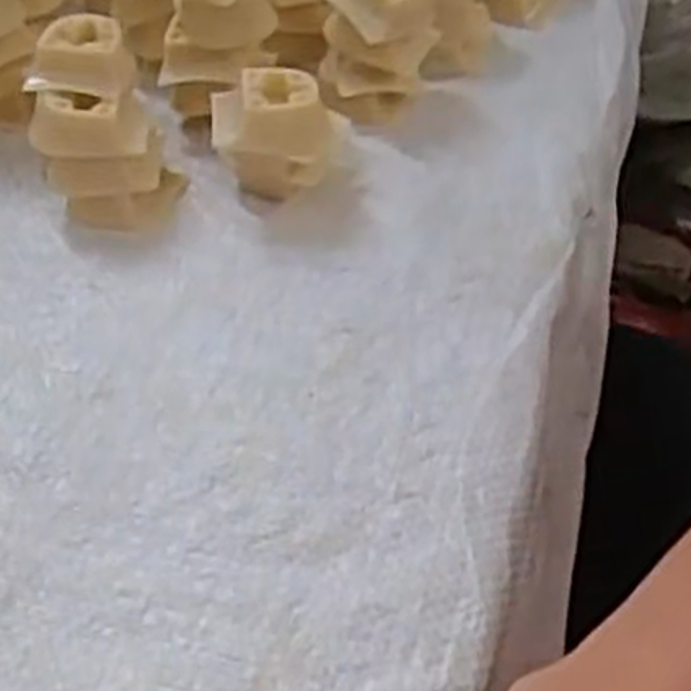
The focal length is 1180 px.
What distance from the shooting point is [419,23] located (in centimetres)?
49.4

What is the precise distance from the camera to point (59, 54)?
44.9 centimetres

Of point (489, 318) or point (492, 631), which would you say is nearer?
point (492, 631)

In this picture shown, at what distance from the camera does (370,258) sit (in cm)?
43.9

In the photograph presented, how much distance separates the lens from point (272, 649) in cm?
32.0

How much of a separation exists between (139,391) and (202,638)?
10.0cm

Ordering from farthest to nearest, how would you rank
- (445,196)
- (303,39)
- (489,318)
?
(303,39) → (445,196) → (489,318)

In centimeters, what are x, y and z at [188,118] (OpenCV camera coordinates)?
(-6.9, -10.0, 50.9)

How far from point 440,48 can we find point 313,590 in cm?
29.2

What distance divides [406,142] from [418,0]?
6.0 centimetres

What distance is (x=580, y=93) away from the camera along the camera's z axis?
0.527m

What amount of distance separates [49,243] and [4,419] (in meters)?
0.100

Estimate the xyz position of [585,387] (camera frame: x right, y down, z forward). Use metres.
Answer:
(0.092, 0.016, 0.458)

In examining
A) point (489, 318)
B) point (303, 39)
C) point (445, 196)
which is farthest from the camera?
point (303, 39)

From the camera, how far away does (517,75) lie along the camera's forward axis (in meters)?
0.534

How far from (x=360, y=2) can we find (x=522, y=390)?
0.620 ft

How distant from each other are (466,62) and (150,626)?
1.042 feet

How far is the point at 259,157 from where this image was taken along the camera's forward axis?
17.63 inches

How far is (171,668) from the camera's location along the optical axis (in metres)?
0.318

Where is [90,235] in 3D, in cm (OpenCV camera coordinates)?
(-10.1, -4.4, 46.2)

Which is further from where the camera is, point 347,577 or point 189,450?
point 189,450

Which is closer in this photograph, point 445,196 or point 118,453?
point 118,453

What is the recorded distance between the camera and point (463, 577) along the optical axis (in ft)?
1.099
